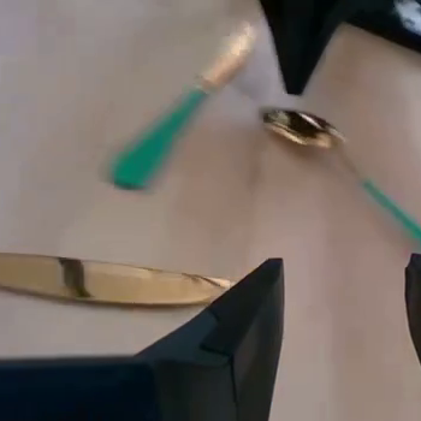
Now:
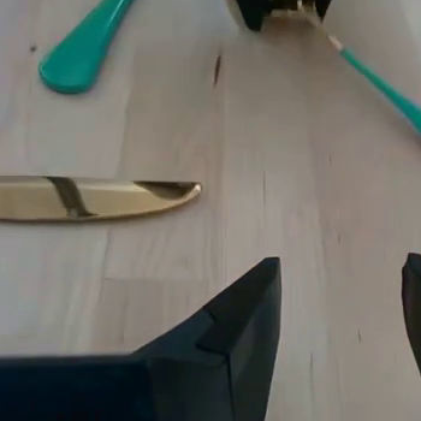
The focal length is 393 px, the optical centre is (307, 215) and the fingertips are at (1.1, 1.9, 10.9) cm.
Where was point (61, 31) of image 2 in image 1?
[130, 136]
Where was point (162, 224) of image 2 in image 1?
[173, 318]
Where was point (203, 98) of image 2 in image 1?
[240, 203]
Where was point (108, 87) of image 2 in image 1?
[163, 186]
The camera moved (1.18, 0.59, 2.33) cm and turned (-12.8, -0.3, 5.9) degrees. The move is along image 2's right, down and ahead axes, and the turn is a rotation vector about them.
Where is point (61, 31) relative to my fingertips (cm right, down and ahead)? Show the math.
In image 1: (130, 136)
Lens distortion: small
With the camera's turn undone = (130, 136) rotated by (12.8, 0.3, -5.9) degrees = (108, 60)
Shift in x = 108 - 61 = 47 px
Pixels from centre = 108 - 307 = -199 px
Depth = (focal length * move right - pixels from centre * move ahead) / shift = (393 * 1.18 - (-199) * 2.33) / 47 = (463.74 - (-463.67)) / 47 = 927.41 / 47 = 19.7 cm
Right of the camera ≈ -12.5 cm
Down from the camera ≈ -9.3 cm
Offset = (right, down, depth) - fingertips = (-12.5, -9.3, 19.7) - (1.1, 1.9, 10.9) = (-13.6, -11.2, 8.8) cm
Between the fingers? no
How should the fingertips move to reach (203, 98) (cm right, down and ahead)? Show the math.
In image 1: (240, 203)
Lens distortion: small
With the camera's turn undone = (240, 203) rotated by (12.8, 0.3, -5.9) degrees = (235, 120)
Shift in x = 235 - 203 = 32 px
Pixels from centre = 235 - 307 = -72 px
Depth = (focal length * move right - pixels from centre * move ahead) / shift = (393 * 1.18 - (-72) * 2.33) / 32 = (463.74 - (-167.76)) / 32 = 631.5 / 32 = 19.7 cm
Right of the camera = (x - centre x) * depth / focal length = (203 - 307) * 19.7 / 393 = -5.2 cm
Down from the camera = (y - centre y) * depth / focal length = (98 - 215) * 19.7 / 393 = -5.9 cm
Offset = (right, down, depth) - fingertips = (-5.2, -5.9, 19.7) - (1.1, 1.9, 10.9) = (-6.3, -7.8, 8.8) cm
Between the fingers? no
